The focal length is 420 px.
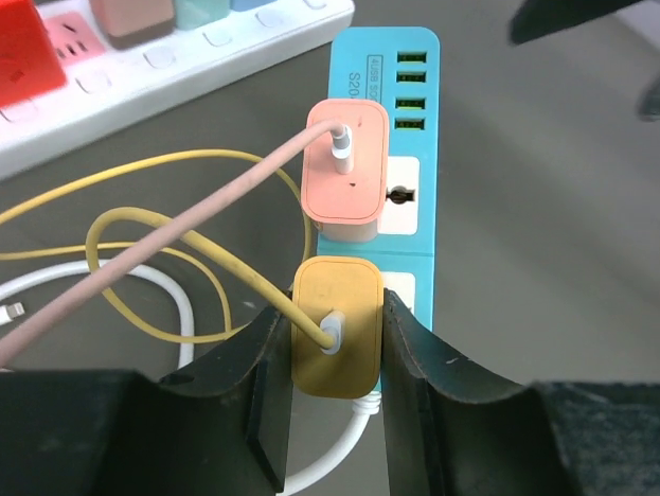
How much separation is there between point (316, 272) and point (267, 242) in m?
0.148

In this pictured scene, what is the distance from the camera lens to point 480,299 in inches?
11.87

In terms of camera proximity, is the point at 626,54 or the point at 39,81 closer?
the point at 39,81

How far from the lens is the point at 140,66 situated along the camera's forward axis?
0.829 feet

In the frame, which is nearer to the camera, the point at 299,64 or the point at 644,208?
the point at 299,64

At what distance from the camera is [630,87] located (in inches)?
17.28

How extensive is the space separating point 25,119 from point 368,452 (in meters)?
0.270

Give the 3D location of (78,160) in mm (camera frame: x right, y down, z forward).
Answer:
(-154, -54, 253)

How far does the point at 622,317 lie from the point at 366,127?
1.039 ft

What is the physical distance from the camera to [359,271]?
12.7 centimetres

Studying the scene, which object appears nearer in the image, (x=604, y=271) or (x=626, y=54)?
(x=604, y=271)

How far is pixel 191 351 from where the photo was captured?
234 millimetres

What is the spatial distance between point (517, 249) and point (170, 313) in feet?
0.849

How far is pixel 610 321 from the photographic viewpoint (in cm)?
33.0

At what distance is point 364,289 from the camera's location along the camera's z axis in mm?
127

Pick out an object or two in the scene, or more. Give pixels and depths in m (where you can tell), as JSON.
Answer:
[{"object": "orange-yellow rounded-square plug", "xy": [334, 343], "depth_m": 0.119}, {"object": "salmon-pink rounded-square plug", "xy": [346, 173], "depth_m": 0.135}, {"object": "white cable", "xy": [171, 293]}, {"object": "yellow cable", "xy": [202, 154]}, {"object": "teal rectangular plastic power strip", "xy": [413, 131], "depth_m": 0.177}, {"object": "pink cable", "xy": [164, 232]}]

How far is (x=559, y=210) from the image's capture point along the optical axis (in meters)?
0.352

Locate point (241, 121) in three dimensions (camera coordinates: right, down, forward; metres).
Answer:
(-0.063, -0.090, 0.293)
